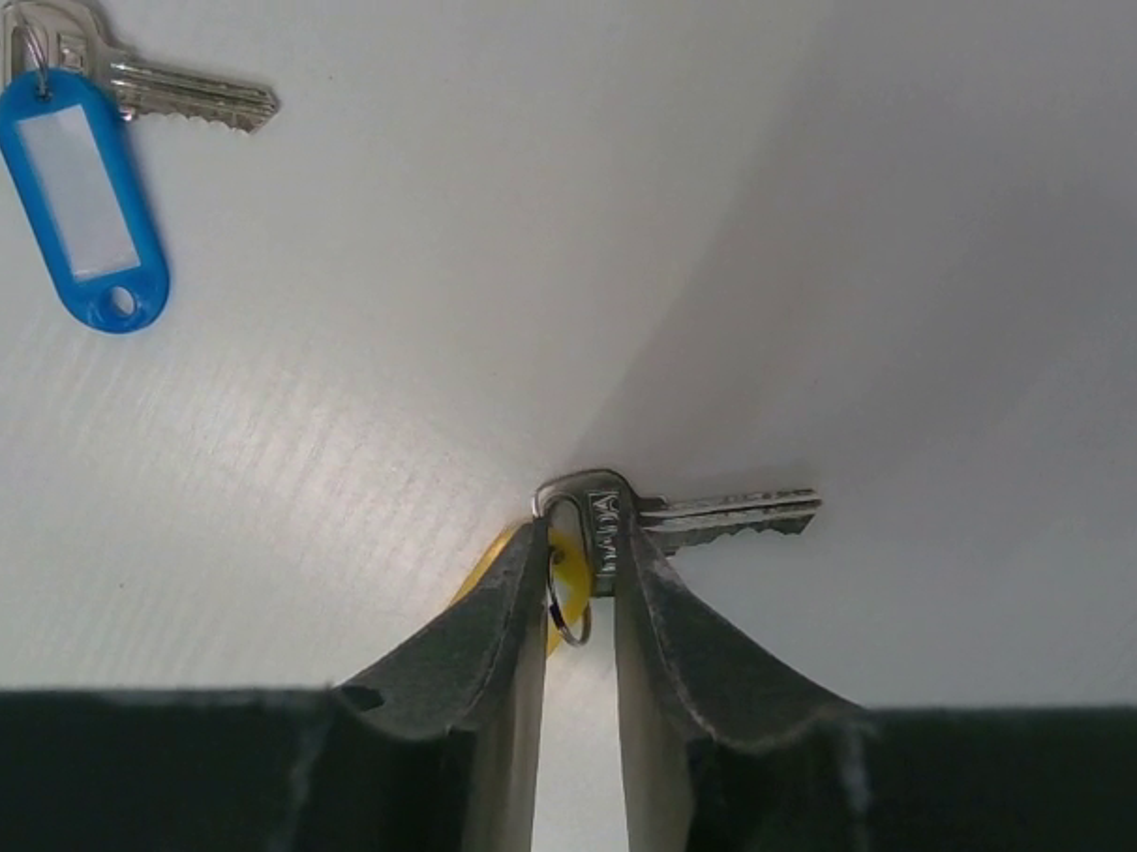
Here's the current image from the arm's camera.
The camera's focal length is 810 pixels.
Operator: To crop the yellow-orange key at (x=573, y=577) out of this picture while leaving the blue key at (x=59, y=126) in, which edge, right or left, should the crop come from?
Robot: right
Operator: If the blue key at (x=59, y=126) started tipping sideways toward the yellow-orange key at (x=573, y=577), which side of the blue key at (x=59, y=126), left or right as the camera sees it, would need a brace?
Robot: right
